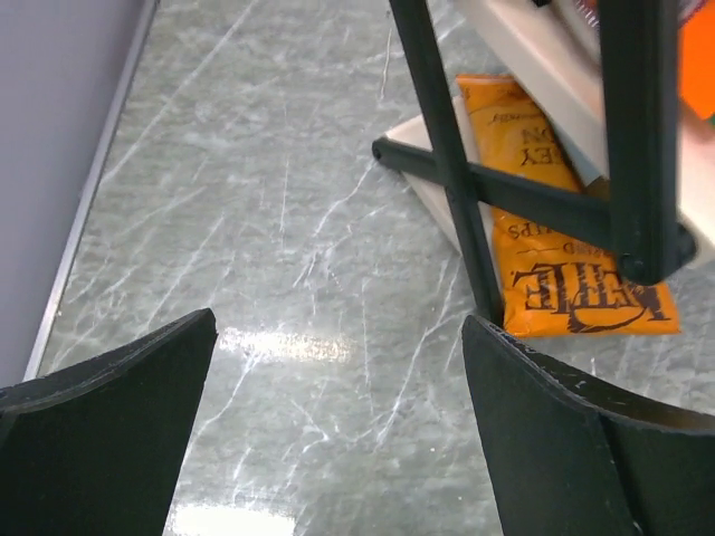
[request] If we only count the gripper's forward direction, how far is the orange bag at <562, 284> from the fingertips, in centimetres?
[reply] About 14.3 cm.
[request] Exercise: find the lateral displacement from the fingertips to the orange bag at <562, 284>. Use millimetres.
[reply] Right 176 mm.
